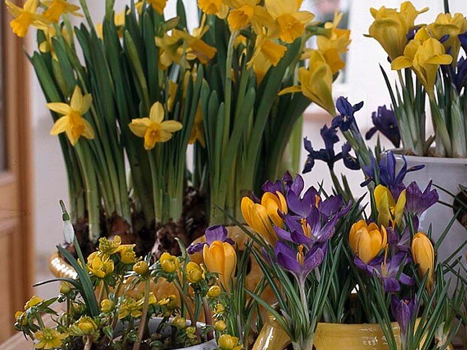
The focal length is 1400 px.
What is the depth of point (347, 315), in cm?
104.7
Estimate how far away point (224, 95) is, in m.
1.34
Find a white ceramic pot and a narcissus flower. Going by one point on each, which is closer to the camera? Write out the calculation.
White ceramic pot: pixel (454, 239), depth ~ 112.2 cm
Narcissus flower: pixel (72, 117), depth ~ 133.4 cm
Depths: 112.2 < 133.4
Answer: white ceramic pot
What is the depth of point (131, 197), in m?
1.44
